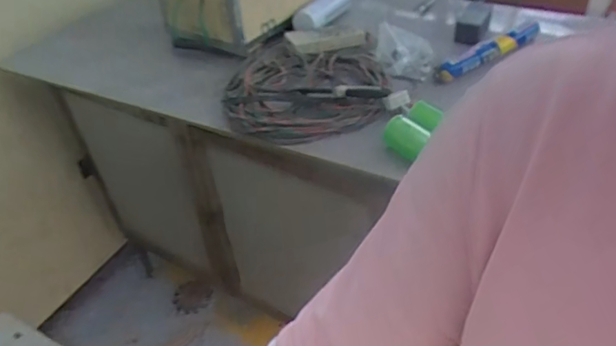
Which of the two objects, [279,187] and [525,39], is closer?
[279,187]

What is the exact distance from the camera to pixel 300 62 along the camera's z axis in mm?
1042

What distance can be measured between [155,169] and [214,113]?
38.7cm

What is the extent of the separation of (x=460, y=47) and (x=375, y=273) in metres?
0.82

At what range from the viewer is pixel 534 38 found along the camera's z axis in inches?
42.36

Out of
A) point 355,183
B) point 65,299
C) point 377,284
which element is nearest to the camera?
point 377,284

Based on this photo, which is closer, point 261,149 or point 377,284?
point 377,284

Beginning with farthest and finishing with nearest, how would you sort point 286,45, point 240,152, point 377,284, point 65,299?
point 65,299 → point 286,45 → point 240,152 → point 377,284

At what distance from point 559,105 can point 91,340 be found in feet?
6.24

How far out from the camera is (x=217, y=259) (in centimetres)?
141.7

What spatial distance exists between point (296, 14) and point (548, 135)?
0.93m

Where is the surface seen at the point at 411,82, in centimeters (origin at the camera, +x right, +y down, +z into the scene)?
(19.9, -17.5, 96.1)

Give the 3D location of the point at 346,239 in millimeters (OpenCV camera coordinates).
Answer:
(71, 123, 925)

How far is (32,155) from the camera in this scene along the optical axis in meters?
1.40

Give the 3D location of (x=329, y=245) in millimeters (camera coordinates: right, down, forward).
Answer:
(39, 134, 928)

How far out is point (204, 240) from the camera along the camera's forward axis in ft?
4.72

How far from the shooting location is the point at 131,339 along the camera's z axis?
1.82m

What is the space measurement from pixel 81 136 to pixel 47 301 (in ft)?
2.25

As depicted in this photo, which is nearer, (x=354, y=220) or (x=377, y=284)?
(x=377, y=284)

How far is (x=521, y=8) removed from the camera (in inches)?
42.16

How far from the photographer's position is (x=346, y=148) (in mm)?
876

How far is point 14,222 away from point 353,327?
4.936 feet

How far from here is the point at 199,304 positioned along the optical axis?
1796 millimetres
